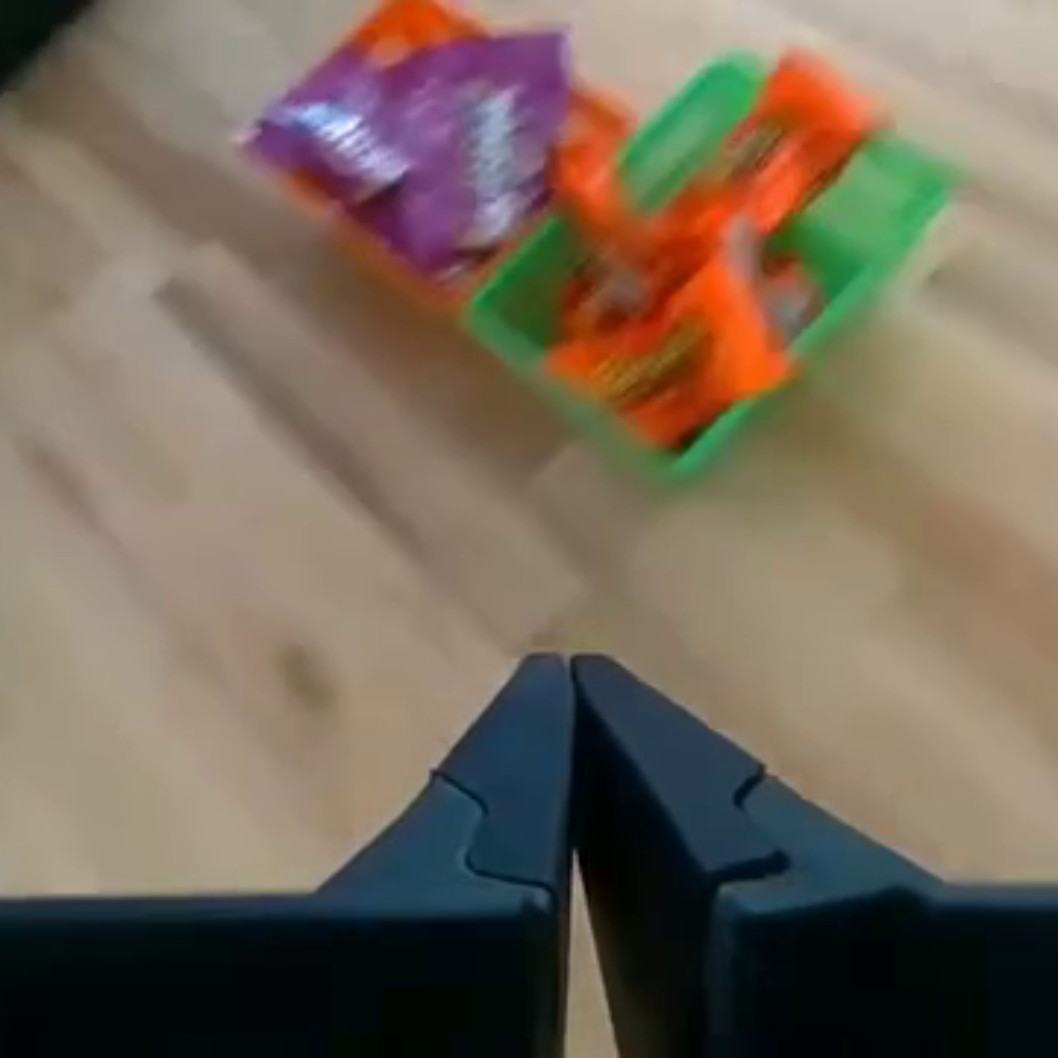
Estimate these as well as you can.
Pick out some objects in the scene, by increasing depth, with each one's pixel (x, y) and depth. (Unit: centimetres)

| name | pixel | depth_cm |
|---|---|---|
| orange candy packet | [709, 345] | 33.5 |
| green plastic basket | [853, 239] | 35.1 |
| orange candy packet | [806, 124] | 35.4 |
| purple candy packet | [480, 121] | 39.8 |
| purple candy packet | [330, 127] | 41.8 |

